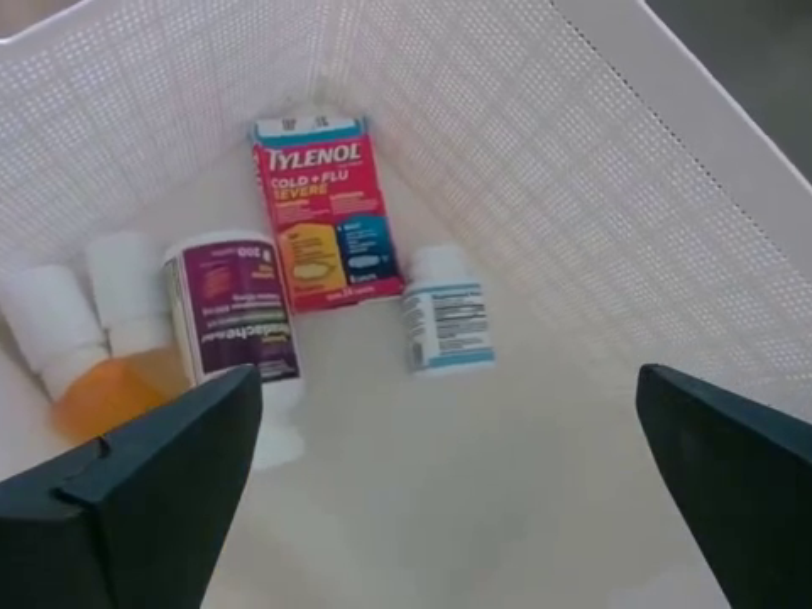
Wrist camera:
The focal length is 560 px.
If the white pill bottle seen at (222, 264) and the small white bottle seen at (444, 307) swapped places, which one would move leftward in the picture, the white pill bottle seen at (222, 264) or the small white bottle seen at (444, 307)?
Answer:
the small white bottle
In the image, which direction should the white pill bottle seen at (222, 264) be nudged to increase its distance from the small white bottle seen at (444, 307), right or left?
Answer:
left
